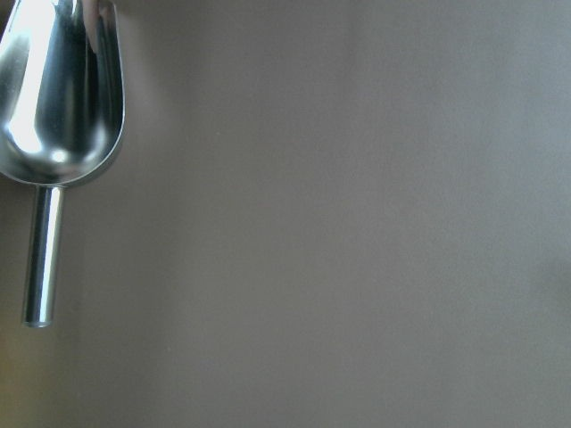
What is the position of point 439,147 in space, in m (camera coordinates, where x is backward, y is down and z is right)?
(-0.348, -0.055, 0.129)

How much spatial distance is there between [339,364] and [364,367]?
0.073 ft

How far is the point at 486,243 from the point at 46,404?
1.299 ft

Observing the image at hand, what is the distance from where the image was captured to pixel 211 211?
1.114 ft

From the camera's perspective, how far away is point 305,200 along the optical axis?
344 mm

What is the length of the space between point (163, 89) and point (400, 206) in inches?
8.52

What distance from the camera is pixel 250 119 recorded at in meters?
0.34

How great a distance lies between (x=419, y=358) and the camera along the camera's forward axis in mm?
361

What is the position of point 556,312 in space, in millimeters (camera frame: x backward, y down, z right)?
(-366, 89, 240)

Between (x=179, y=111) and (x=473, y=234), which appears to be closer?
(x=179, y=111)

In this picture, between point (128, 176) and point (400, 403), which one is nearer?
point (128, 176)

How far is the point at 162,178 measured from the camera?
33.5 cm

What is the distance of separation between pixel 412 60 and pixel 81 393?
0.39 m

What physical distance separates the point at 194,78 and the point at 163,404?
273mm

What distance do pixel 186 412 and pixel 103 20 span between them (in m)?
0.32

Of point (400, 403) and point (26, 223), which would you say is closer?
point (26, 223)

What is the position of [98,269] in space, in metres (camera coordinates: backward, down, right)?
(-0.337, 0.047, -0.154)

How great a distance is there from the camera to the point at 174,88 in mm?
330

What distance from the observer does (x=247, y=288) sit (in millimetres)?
346

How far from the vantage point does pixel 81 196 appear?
13.06 inches

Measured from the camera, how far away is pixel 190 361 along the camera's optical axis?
1.140ft
